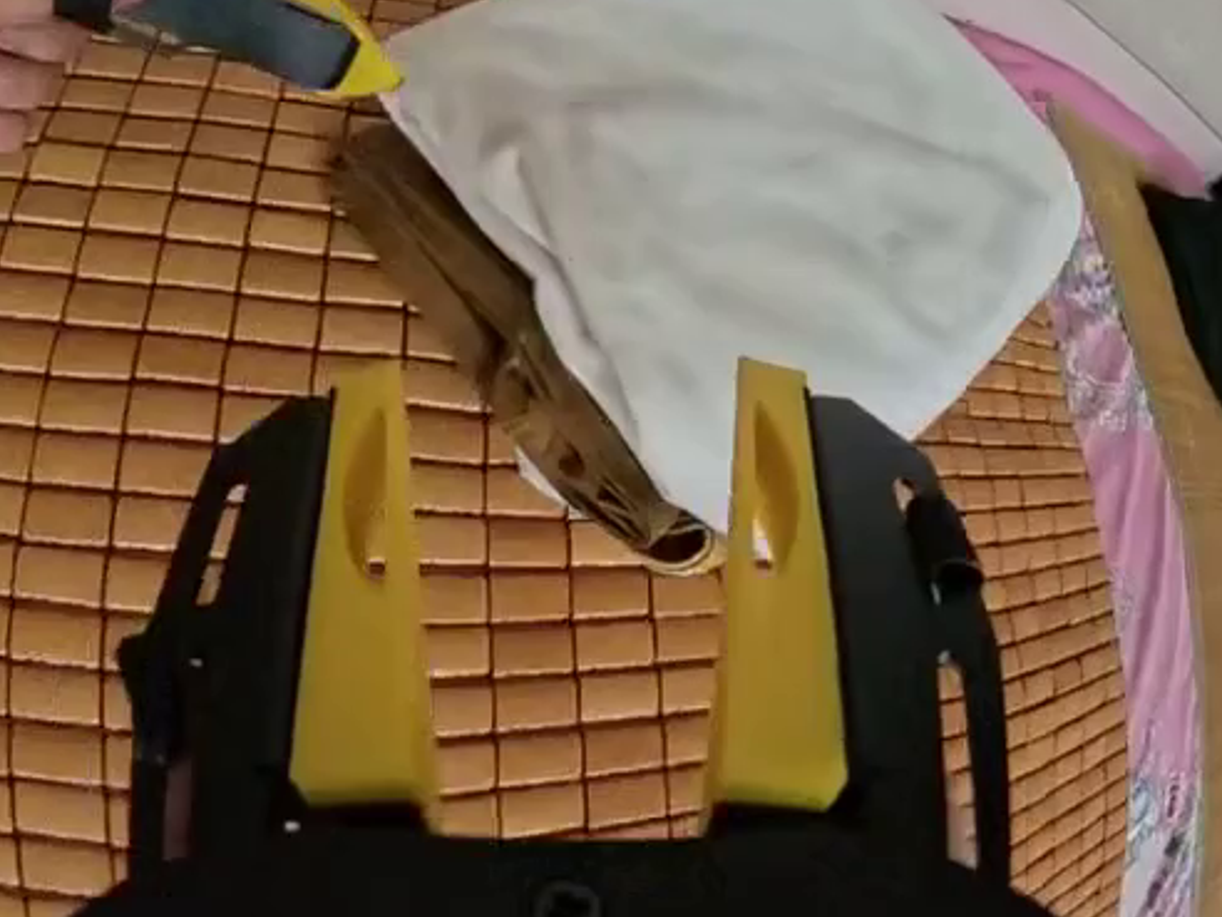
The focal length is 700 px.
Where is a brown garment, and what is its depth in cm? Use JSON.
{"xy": [423, 237], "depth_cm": 32.4}
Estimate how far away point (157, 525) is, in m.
0.263
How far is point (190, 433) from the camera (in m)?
0.281
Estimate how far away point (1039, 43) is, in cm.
73.7
